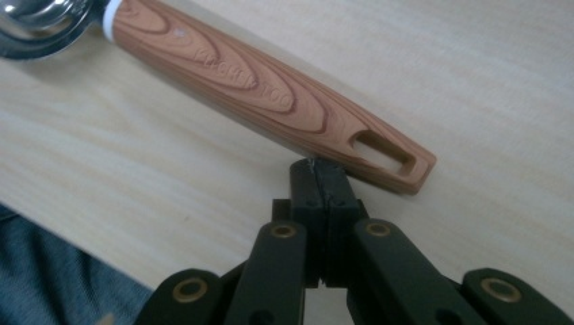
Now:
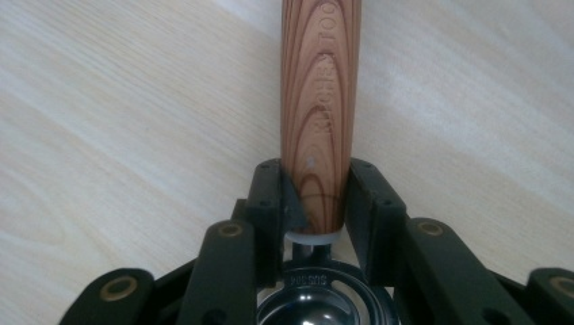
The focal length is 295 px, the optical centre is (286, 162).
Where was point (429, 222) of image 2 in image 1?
on the gripper
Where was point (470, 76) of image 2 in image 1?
out of view
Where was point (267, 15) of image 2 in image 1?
out of view
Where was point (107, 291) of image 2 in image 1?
on the gripper
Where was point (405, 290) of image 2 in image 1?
on the gripper
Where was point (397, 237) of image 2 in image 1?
on the gripper
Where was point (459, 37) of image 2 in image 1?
out of view
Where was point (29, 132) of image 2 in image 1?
out of view
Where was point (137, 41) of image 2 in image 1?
out of view
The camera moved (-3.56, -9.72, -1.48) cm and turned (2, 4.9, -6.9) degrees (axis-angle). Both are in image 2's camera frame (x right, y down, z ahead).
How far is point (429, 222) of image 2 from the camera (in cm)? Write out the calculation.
Match in image 1: it moves with the camera, so can't triangulate
Depth by eye ≈ 7.3 cm
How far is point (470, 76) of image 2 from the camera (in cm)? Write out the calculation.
Match in image 1: out of view, so can't triangulate
Depth by eye ≈ 11.3 cm
